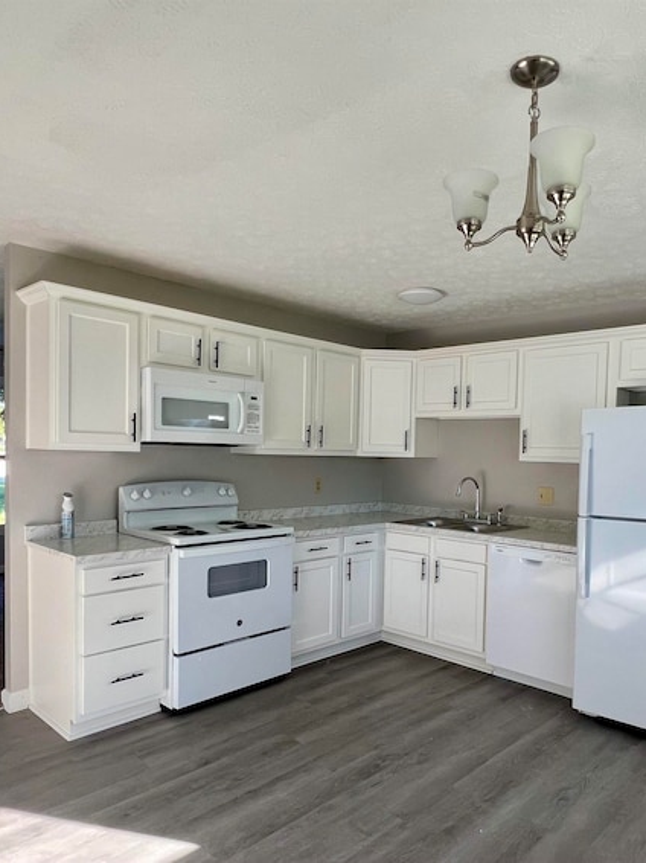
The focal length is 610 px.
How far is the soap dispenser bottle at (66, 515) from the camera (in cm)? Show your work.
Endpoints: (67, 491), (67, 539)
Physical size ≈ 25.1 cm
Apparent size = 539 − 491 = 48 px
Distance from the camera = focal length × physical size / apparent size = 610 × 25.1 / 48 = 319.0 cm
